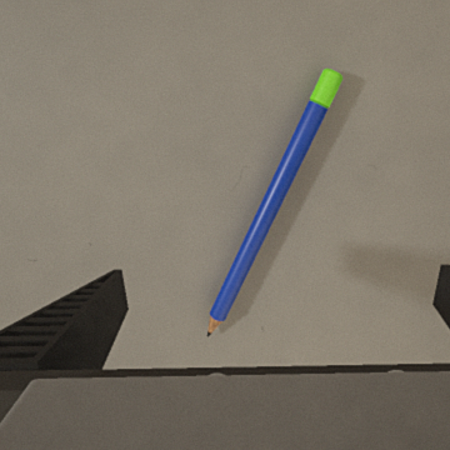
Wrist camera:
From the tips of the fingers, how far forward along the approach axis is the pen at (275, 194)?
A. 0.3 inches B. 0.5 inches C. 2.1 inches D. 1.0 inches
C

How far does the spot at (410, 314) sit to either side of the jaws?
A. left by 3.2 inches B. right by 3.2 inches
B

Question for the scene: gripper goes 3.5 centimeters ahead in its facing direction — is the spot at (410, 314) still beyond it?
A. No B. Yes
B

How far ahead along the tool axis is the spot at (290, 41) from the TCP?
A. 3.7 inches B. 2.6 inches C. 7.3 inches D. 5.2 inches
B

